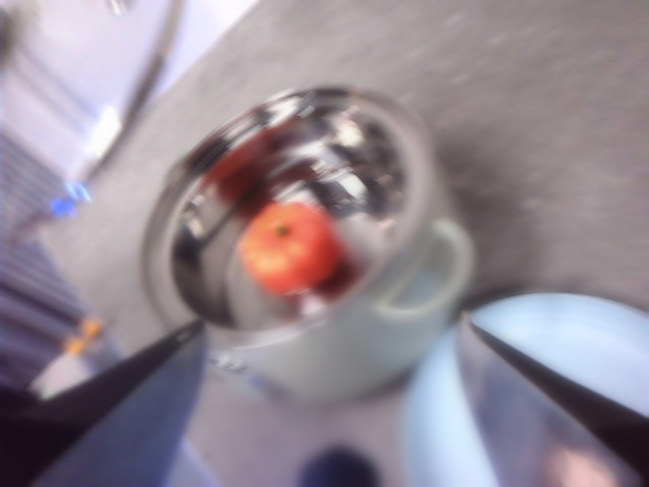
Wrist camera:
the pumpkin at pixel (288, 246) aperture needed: 0.077 m
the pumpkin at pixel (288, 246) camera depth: 0.351 m
